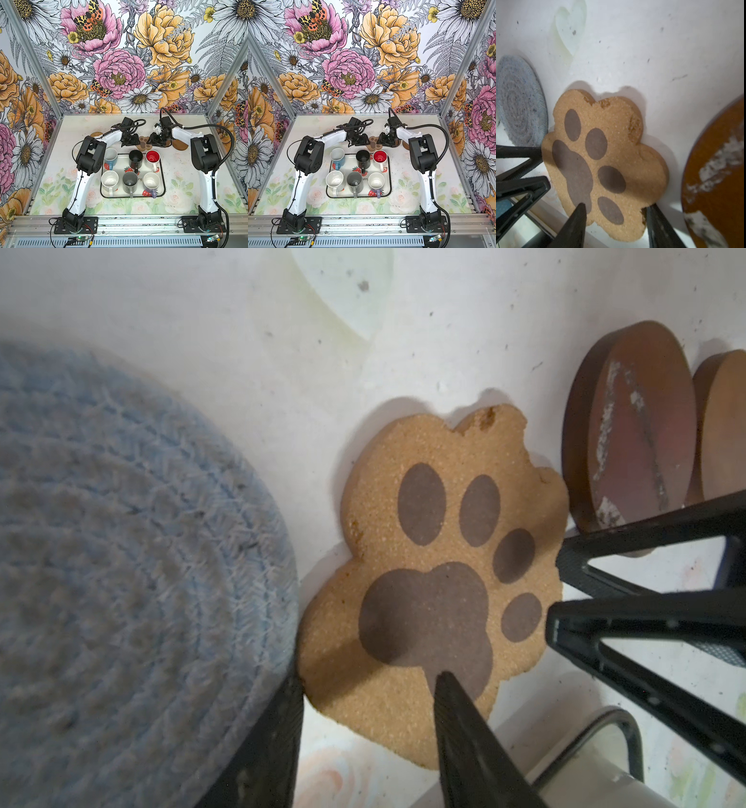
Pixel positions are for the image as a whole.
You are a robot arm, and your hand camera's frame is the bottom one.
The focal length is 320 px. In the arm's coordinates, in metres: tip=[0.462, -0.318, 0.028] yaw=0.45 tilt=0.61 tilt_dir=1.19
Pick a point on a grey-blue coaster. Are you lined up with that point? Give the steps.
Grey-blue coaster: at (72, 556)
Spot straight below the gripper: (359, 684)
Error right in the image ≈ -0.065 m
Error up in the image ≈ 0.045 m
Image right, in the arm's axes = (cos(yaw), sin(yaw)) = (cos(0.45), sin(0.45)) = (0.900, 0.435)
Image up, in the arm's axes = (-sin(yaw), cos(yaw)) = (-0.435, 0.900)
Move = error right × image right + error up × image up = -0.065 × (0.900, 0.435) + 0.045 × (-0.435, 0.900) = (-0.078, 0.012) m
Target = tip + move = (0.462, -0.318) + (-0.078, 0.012) = (0.384, -0.306) m
Distance to move = √((-0.078)² + 0.012²) = 0.079 m
Lined up (within 0.02 m)? 0.079 ≥ 0.02, so no
